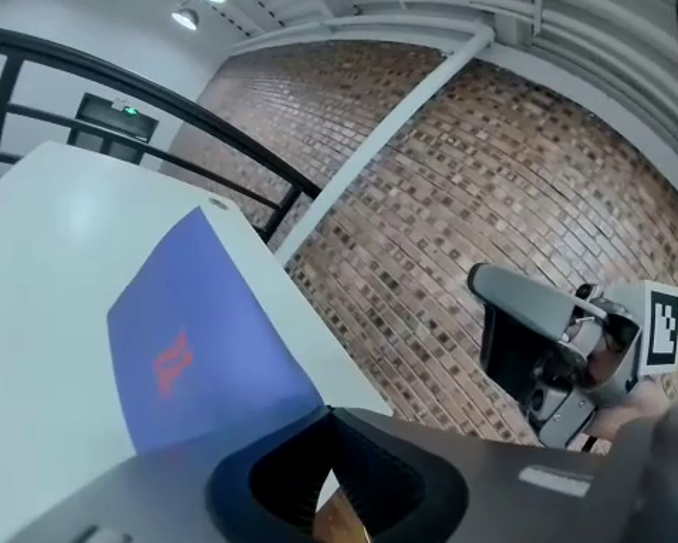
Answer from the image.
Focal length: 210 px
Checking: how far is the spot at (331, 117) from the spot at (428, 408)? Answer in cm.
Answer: Roughly 200.0 centimeters in a straight line.
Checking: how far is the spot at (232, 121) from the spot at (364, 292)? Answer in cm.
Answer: Roughly 289.6 centimeters in a straight line.
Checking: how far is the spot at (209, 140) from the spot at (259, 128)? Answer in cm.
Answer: Roughly 139.8 centimeters in a straight line.
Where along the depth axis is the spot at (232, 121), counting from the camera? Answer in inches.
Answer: Around 95.5 inches.
